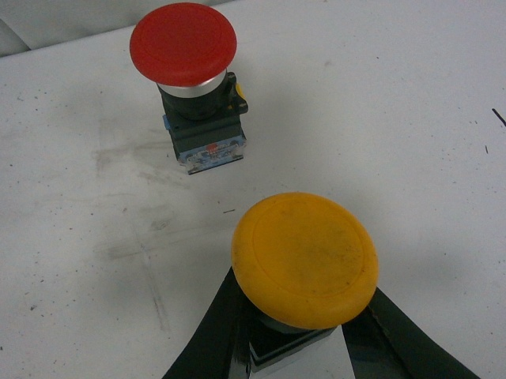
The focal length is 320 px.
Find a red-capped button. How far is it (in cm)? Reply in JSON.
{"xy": [183, 43], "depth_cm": 11.0}
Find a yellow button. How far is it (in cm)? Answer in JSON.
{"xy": [304, 260], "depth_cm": 7.1}
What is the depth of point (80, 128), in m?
0.184
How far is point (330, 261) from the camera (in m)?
0.072
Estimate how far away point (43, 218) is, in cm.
16.4
